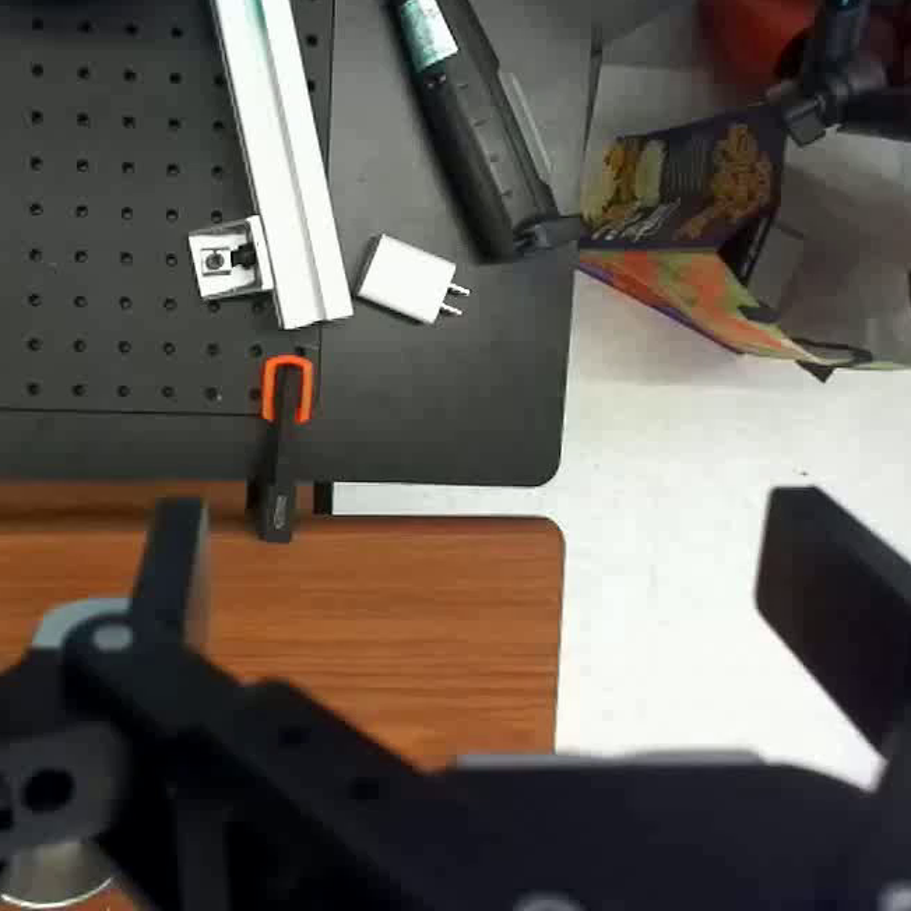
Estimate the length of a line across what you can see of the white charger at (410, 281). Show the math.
Actual span ≈ 5.2 cm
Opposite edges: (365, 262), (447, 298)
Apparent span = √((447 − 365)² + (298 − 262)²) = 90 px
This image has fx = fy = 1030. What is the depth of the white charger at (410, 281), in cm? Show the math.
Distance from the camera = focal length × actual span / apparent span = 1030 × 5.2 / 90 = 59.5 cm
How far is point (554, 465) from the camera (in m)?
0.632
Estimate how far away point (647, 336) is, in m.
1.457
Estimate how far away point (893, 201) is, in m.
1.108
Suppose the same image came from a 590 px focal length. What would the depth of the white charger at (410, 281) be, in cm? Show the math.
Distance from the camera = focal length × actual span / apparent span = 590 × 5.2 / 90 = 34.1 cm
